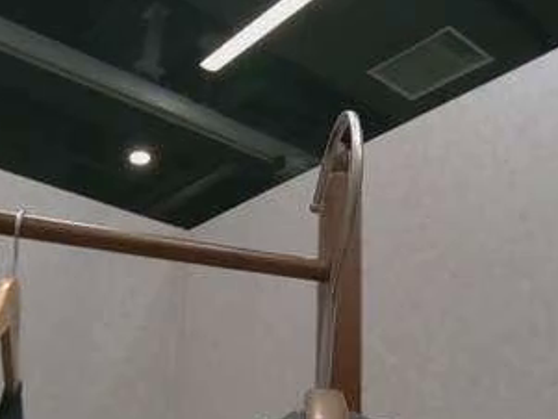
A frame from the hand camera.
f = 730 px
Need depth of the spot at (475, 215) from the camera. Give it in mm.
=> ~1707 millimetres.
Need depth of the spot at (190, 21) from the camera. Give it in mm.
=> ~4520 millimetres.
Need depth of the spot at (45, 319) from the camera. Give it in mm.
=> ~2384 millimetres.
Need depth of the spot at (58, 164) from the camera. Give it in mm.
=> ~5720 millimetres.
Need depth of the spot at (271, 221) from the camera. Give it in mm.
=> ~2401 millimetres.
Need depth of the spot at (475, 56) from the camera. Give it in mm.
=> ~3773 millimetres.
